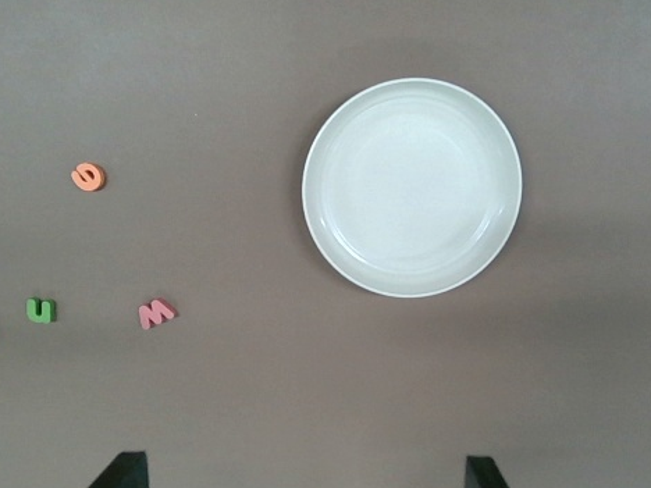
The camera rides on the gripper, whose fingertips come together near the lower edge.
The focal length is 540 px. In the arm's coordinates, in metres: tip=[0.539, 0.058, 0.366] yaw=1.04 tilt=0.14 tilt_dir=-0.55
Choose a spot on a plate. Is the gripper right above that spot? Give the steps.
Plate: pixel (413, 178)
Going straight down, the gripper lands at: (332, 239)
Error right in the image ≈ 0.077 m
Error up in the image ≈ 0.055 m
Image right, in the arm's axes = (cos(yaw), sin(yaw)) = (cos(1.04), sin(1.04)) = (0.506, 0.862)
Image up, in the arm's axes = (-sin(yaw), cos(yaw)) = (-0.862, 0.506)
Move = error right * image right + error up * image up = 0.077 * (0.506, 0.862) + 0.055 * (-0.862, 0.506) = (-0.008, 0.094) m
New position = tip + move = (0.539, 0.058) + (-0.008, 0.094) = (0.531, 0.152) m
Length of the move = sqrt((-0.008)^2 + 0.094^2) = 0.094 m
Lined up (within 0.02 m)? 0.094 >= 0.02, so no
